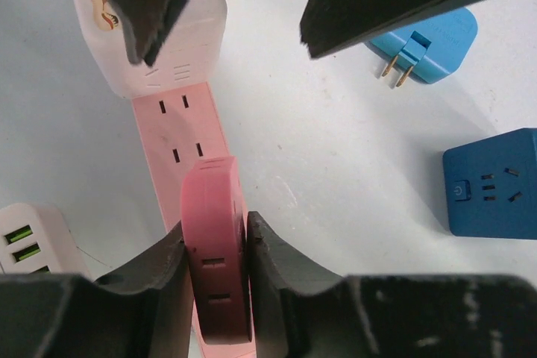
So, the small white cube adapter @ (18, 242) or the pink power strip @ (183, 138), which would you say is farther from the gripper's fingertips?
The small white cube adapter
In the wrist camera image, does the plug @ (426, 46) need to be moved right or left to be at the small white cube adapter?
Left
Would the fingertips end up short of the plug if the gripper moved forward exactly 8 cm? Answer yes or no.
Yes
Which way, up or down in the image, would the small white cube adapter have to slide to end up at the plug?
Up
